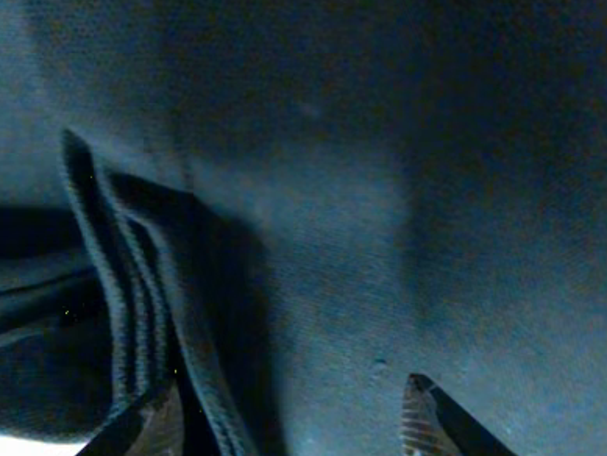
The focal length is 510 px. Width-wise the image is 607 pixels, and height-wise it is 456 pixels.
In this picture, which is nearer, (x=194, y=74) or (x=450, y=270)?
(x=194, y=74)

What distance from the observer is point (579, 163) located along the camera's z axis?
0.406 ft

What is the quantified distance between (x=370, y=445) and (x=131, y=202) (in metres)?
0.092

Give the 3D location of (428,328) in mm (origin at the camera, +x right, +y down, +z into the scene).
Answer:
(32, 26, 132)

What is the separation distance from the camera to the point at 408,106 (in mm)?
115

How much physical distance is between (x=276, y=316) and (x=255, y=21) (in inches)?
2.73

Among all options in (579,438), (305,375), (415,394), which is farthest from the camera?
(579,438)

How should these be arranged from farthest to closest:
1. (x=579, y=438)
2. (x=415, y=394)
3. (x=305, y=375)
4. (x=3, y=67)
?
(x=579, y=438) → (x=305, y=375) → (x=3, y=67) → (x=415, y=394)

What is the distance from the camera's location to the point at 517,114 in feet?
0.392

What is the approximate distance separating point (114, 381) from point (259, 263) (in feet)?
0.142

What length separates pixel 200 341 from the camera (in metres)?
0.114

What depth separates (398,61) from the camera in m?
0.112

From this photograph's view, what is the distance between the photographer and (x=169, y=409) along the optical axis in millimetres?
84

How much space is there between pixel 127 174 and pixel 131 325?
3.4cm

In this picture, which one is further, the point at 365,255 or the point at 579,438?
the point at 579,438

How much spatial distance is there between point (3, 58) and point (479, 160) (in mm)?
110

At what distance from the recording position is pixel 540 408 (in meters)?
0.146

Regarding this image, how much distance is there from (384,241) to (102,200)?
0.220ft

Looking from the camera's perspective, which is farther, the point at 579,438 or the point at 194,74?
the point at 579,438

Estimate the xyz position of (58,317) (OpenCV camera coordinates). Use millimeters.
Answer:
(-63, 23, 128)

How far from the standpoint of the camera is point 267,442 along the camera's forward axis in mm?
137

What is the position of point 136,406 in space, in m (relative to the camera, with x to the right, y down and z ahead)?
(-0.026, 0.028, 0.078)

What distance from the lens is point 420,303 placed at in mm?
130
